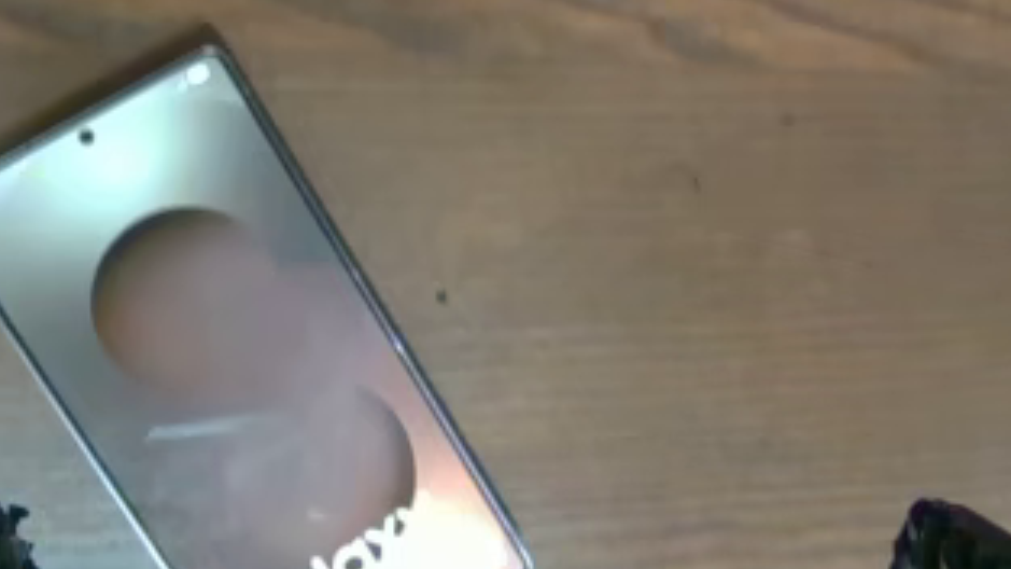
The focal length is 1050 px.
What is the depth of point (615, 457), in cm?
30.4
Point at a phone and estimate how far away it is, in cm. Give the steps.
Location: (146, 240)
Edges: (105, 478), (381, 311)
Size in the image = √((381 − 105)² + (478 − 311)²) = 323 px
True size ≈ 7.9 cm
Distance from the camera = focal length × true size / size in the image = 1050 × 7.9 / 323 = 25.7 cm
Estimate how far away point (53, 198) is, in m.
0.251
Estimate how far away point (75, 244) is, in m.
0.252
